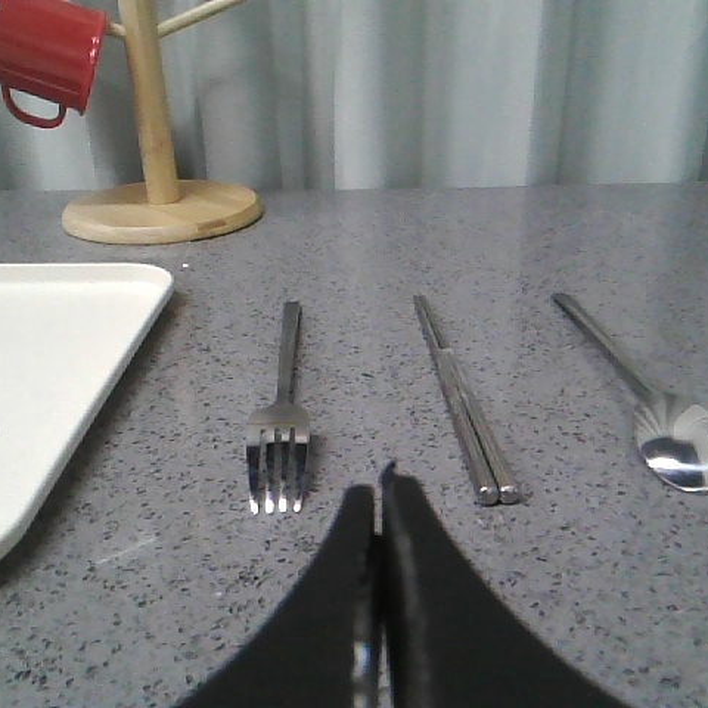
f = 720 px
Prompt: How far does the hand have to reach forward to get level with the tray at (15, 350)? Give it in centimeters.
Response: approx. 23.9 centimeters

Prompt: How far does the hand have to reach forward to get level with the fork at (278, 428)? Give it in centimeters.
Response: approx. 14.5 centimeters

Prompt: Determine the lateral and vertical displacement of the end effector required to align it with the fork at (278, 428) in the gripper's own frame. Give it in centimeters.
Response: 3.9 centimeters left, 5.7 centimeters down

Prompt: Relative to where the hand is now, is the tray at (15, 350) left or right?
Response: left

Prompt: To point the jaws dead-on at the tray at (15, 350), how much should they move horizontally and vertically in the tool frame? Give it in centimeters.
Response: 18.1 centimeters left, 6.3 centimeters down

